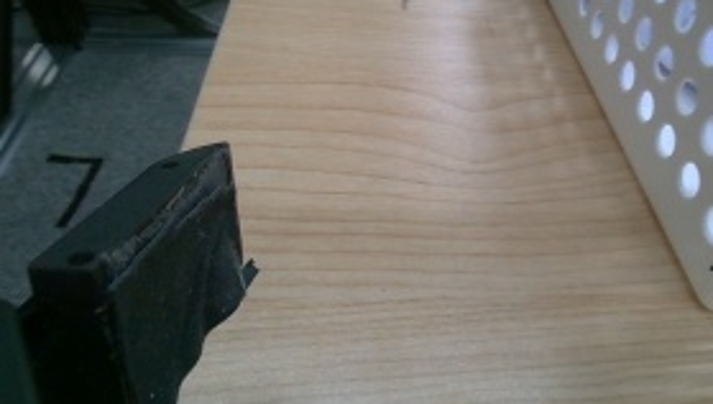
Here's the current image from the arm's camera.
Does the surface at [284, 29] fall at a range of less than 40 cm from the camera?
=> yep
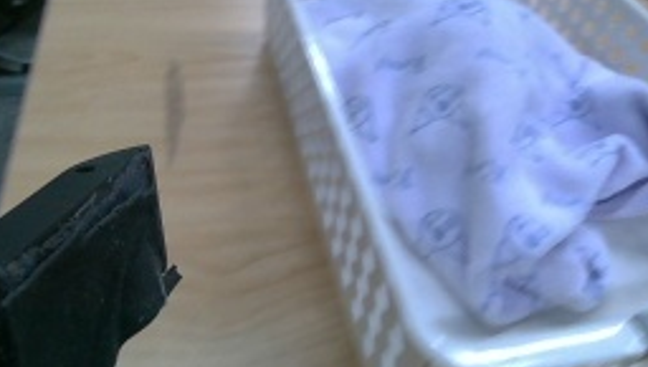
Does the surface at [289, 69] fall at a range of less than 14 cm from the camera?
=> nope
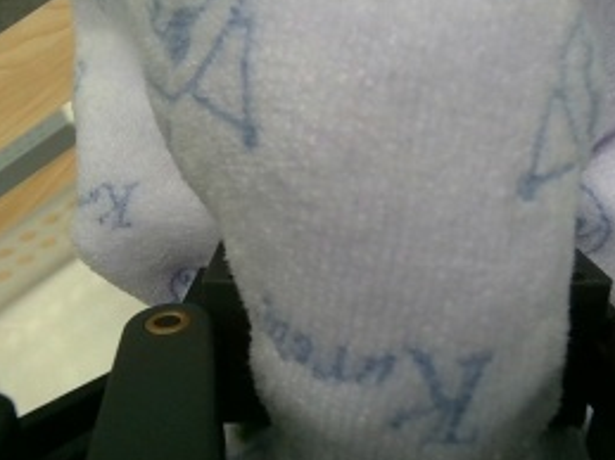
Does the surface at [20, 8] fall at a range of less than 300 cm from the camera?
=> yep
